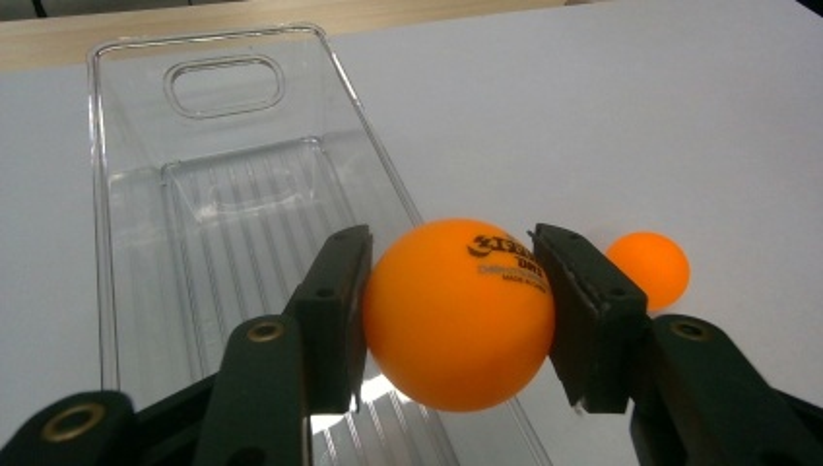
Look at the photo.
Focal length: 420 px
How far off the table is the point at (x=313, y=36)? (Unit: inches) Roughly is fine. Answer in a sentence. Its height is 3 inches.
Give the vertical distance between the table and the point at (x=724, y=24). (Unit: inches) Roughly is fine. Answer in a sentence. It's 0 inches up.
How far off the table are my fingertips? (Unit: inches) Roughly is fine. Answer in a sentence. The drop is 4 inches.
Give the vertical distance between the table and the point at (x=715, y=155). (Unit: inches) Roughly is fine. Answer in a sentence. Its height is 0 inches.
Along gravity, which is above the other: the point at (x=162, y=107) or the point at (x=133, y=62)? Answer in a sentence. It's the point at (x=133, y=62).
